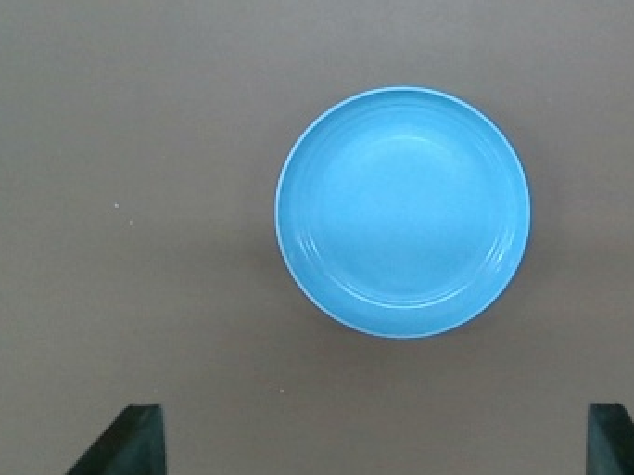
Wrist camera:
Q: gripper axis vs the blue plate seen at x=403, y=188: inside 2 cm?
A: Yes.
Q: Along the approach vector, what's the offset from the TCP to the blue plate seen at x=403, y=188? Give it in cm. Leave out the unit.
A: 40.9
